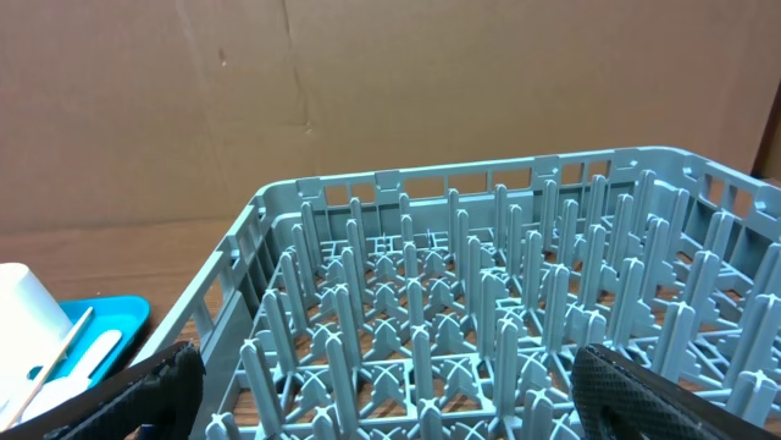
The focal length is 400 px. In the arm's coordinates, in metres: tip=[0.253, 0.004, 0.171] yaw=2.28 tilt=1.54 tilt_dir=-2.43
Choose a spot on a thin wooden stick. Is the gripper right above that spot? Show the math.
Thin wooden stick: at (46, 368)
Spot straight below the gripper: below the picture
Error right in the picture ≈ -0.314 m
Error up in the picture ≈ 0.179 m
Picture right, in the arm's axes = (cos(yaw), sin(yaw)) = (cos(2.28), sin(2.28)) = (-0.651, 0.759)
Picture up, in the arm's axes = (-sin(yaw), cos(yaw)) = (-0.759, -0.651)
Move = error right * picture right + error up * picture up = -0.314 * (-0.651, 0.759) + 0.179 * (-0.759, -0.651) = (0.069, -0.355) m
New position = tip + move = (0.253, 0.004) + (0.069, -0.355) = (0.322, -0.351) m
Length of the move = sqrt(0.069^2 + (-0.355)^2) = 0.362 m
Lined up (within 0.02 m)? 0.362 >= 0.02, so no
